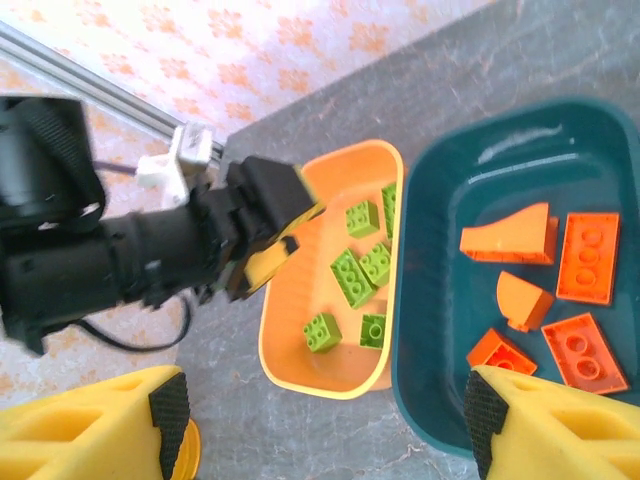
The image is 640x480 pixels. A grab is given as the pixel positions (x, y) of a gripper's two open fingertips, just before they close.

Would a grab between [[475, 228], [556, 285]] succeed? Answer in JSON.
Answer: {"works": false, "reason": "slips"}

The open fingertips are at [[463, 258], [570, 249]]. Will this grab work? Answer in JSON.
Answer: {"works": true}

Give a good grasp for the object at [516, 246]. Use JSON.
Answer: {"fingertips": [[463, 261], [572, 225]]}

